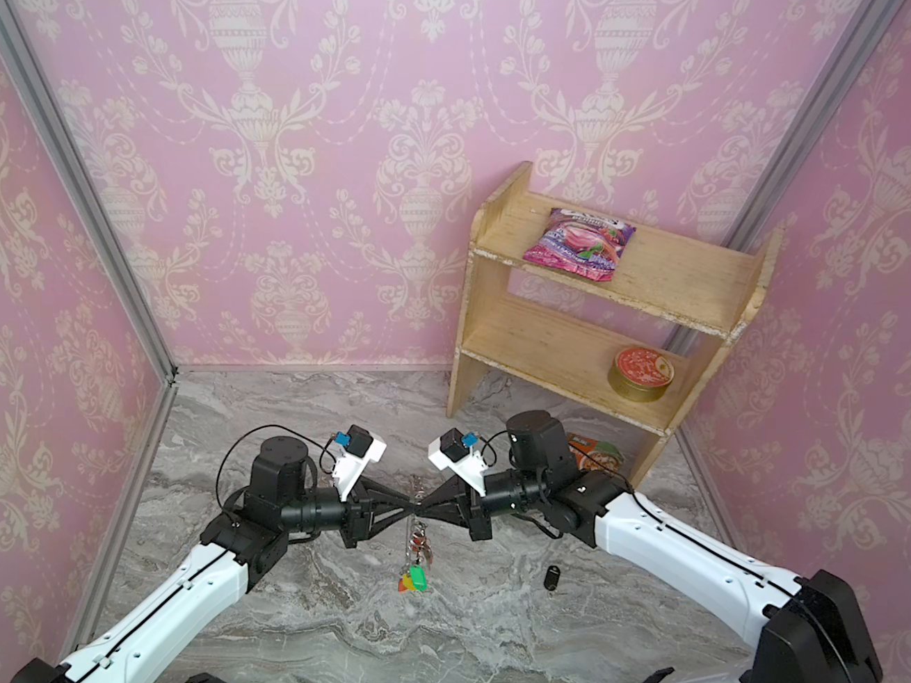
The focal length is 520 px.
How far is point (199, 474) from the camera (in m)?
1.04
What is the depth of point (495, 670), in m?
0.81
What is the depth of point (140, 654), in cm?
44.9
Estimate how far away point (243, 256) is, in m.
1.05
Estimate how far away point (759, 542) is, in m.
0.95
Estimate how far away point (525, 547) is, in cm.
94.3
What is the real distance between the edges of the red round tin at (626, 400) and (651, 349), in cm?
10.9
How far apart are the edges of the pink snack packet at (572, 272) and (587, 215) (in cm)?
10.8
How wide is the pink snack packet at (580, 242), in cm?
12.4
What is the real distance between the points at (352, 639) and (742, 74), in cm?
107.2
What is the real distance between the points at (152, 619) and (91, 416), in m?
0.64
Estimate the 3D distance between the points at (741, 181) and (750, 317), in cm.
42.7
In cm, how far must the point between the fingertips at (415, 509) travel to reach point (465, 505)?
7.9
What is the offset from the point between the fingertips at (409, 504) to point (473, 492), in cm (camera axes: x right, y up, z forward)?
8.1, 2.5, -5.1
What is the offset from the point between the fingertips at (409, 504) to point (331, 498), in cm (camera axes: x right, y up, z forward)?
-10.3, 1.8, -6.0
